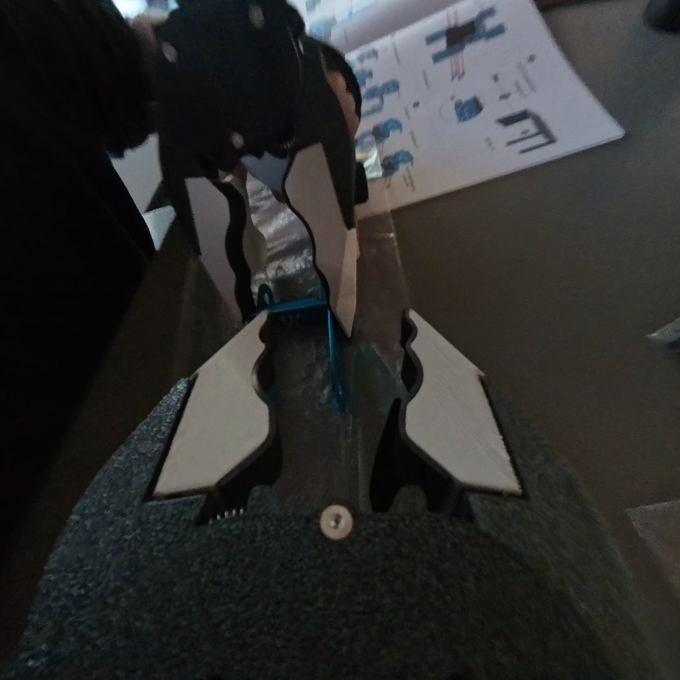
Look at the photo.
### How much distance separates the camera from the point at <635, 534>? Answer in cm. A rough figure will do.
Somewhere near 12 cm.

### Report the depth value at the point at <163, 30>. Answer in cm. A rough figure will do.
It's roughly 13 cm from the lens.

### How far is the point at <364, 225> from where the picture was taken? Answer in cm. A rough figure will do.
Maybe 22 cm.

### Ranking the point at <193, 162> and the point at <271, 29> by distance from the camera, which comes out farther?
The point at <193, 162> is further away.

